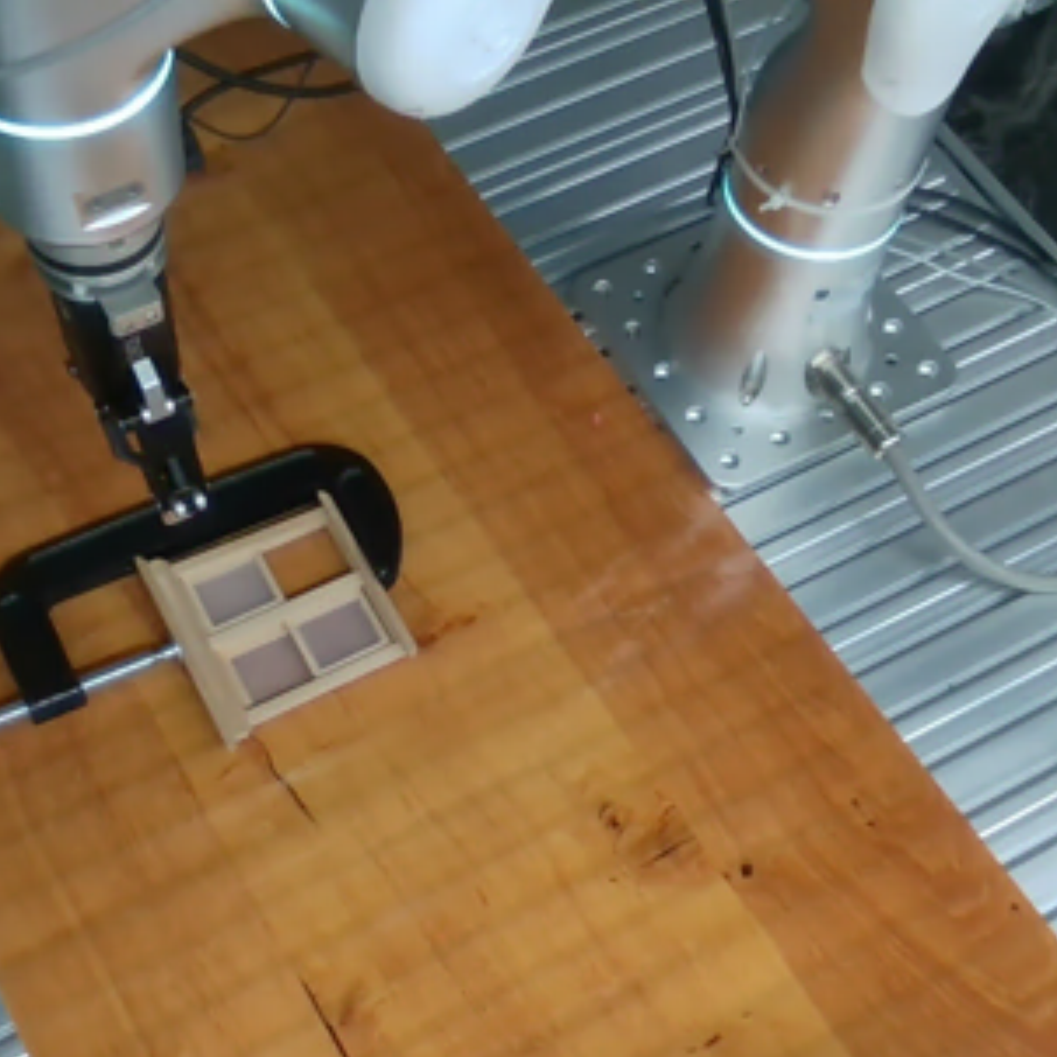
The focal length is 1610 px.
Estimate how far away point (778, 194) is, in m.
1.05
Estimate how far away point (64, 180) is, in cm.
70.8
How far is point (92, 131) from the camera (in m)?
0.69
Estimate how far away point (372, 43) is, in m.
0.63
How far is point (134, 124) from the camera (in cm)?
70.0
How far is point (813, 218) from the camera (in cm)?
105.3
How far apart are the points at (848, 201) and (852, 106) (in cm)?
7.9
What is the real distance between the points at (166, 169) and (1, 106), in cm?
9.0
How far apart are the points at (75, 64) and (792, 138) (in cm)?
52.6
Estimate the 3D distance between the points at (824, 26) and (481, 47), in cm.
38.7
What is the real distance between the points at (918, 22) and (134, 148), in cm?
45.9
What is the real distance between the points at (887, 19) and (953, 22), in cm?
4.4
